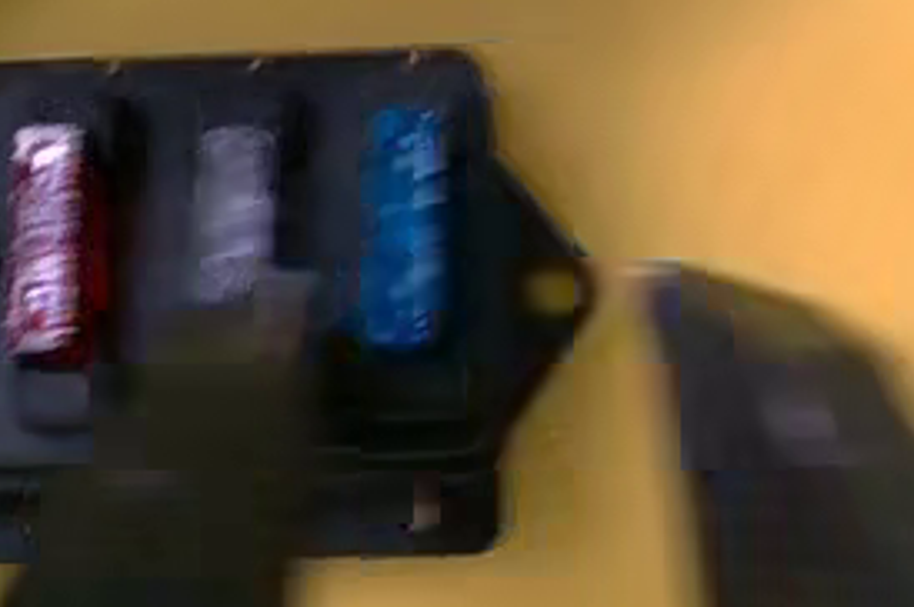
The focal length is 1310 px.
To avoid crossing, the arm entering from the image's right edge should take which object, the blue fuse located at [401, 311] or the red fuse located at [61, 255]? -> the blue fuse
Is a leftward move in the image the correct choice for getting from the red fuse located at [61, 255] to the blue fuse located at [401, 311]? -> no
